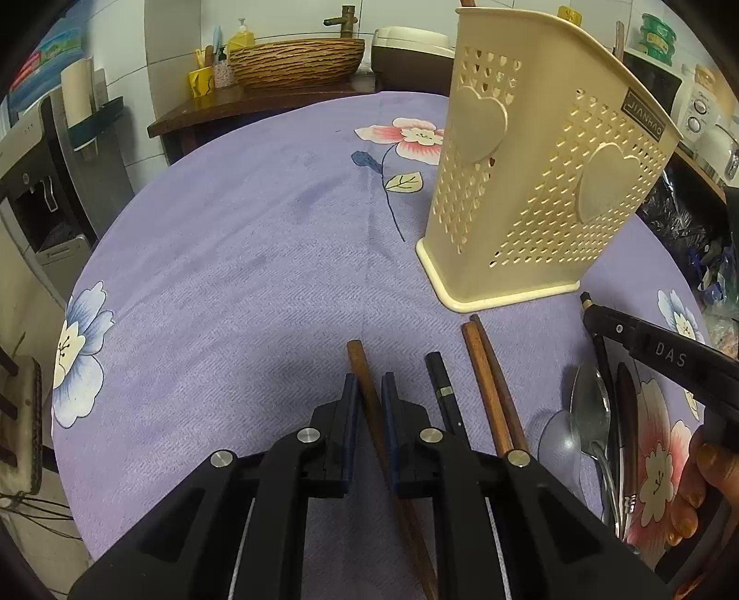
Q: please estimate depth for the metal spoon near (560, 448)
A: 104 mm
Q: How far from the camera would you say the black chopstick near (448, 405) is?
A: 123 mm
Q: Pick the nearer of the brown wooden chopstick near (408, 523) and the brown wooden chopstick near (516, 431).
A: The brown wooden chopstick near (408, 523)
